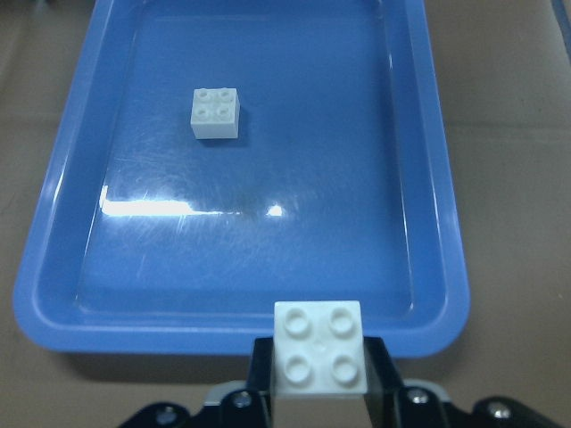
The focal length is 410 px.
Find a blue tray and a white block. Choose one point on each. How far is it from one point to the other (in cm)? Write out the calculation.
Blue tray: pixel (169, 238), depth ≈ 28.7 cm
White block: pixel (318, 334), depth ≈ 14.8 cm
Gap across the image ≈ 9.6 cm
Depth gap = 28.7 − 14.8 = 13.9 cm
Total distance = √(gap across the image² + depth gap²) = √(9.6² + 13.9²) = 16.9 cm
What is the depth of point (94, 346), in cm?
23.0
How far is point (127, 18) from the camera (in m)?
0.360
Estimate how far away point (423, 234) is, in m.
0.268
